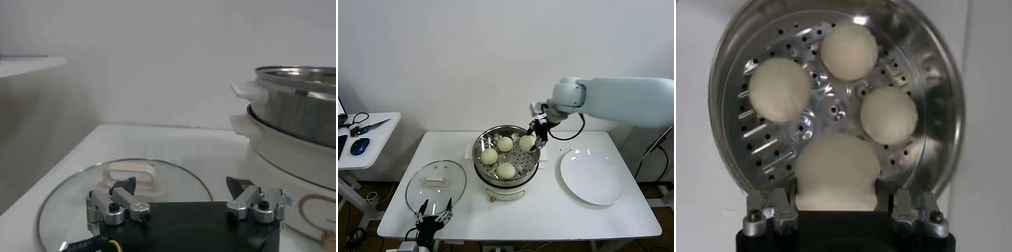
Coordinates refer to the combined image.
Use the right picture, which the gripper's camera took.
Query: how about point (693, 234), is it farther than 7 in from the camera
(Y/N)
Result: Y
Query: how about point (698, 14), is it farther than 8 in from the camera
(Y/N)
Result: Y
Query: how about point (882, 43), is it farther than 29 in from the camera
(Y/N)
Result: N
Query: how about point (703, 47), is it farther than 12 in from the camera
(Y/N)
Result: Y
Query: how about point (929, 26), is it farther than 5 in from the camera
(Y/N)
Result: Y
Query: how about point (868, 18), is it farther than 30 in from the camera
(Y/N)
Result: N
